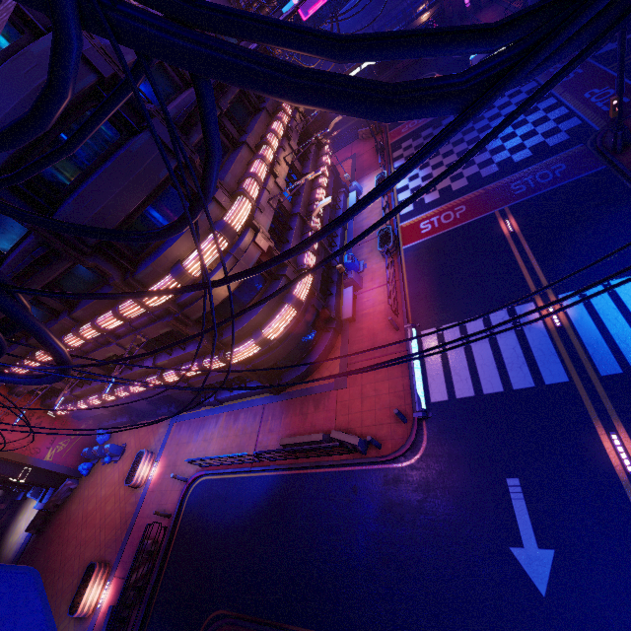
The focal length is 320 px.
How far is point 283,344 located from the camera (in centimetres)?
1623

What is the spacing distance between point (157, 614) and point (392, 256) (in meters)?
22.3

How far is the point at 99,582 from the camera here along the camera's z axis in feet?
56.7

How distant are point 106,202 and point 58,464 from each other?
24.7m

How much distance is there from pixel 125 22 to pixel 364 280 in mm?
19209

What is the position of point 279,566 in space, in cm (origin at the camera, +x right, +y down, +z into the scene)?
(-148, 1031, 1296)

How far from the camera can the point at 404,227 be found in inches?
853

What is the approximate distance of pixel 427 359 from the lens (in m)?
14.8

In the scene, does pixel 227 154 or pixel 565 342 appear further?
pixel 227 154

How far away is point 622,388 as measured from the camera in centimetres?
1023

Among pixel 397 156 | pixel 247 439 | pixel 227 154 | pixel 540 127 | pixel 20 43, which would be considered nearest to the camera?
pixel 20 43

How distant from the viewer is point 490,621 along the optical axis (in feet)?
29.1

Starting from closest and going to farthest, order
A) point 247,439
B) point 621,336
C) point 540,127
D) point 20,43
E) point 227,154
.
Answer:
point 20,43 < point 621,336 < point 227,154 < point 247,439 < point 540,127

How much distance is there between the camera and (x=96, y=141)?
10359 mm

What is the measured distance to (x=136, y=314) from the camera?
529 inches

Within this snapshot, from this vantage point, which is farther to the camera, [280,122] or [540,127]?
[540,127]

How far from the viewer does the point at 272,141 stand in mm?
16891

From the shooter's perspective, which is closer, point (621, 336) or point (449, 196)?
point (621, 336)

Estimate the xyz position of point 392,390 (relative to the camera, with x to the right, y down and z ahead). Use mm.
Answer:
(3576, 3485, 14578)

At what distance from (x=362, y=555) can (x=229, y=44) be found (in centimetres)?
1437

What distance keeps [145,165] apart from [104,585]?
71.8 feet

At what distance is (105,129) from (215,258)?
545 centimetres

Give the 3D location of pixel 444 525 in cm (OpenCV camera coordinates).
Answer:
(437, 715, 1072)
